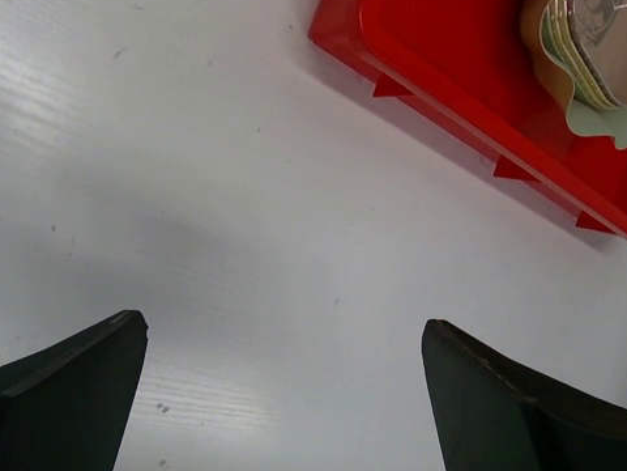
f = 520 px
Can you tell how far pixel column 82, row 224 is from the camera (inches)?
11 inches

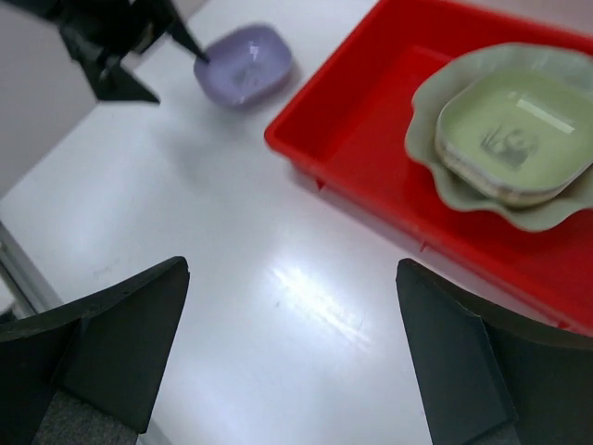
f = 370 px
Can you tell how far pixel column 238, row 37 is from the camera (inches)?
23 inches

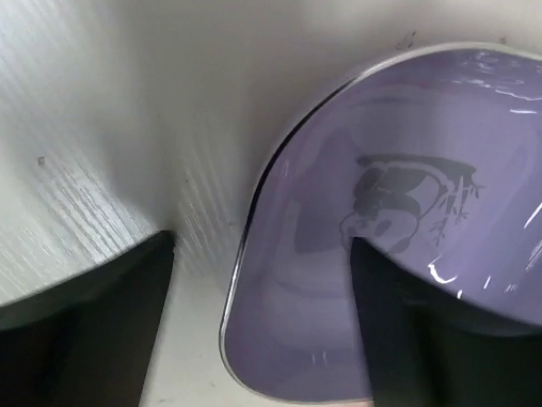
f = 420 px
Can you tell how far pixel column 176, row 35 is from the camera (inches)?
4 inches

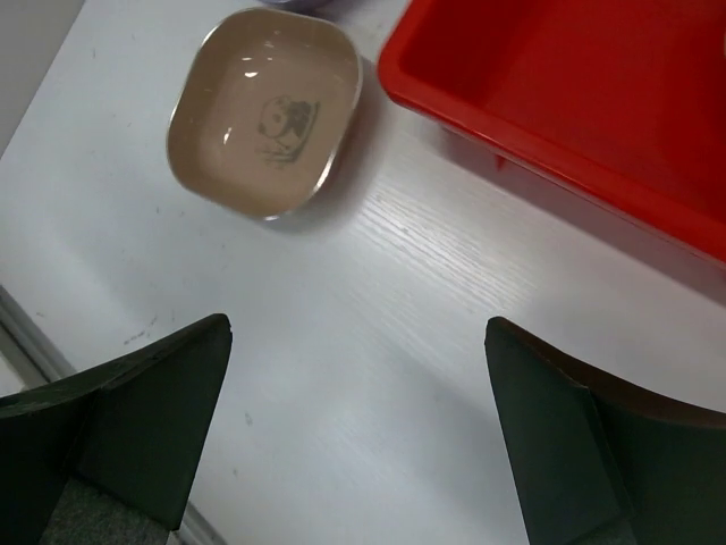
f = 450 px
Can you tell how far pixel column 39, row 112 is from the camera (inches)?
17 inches

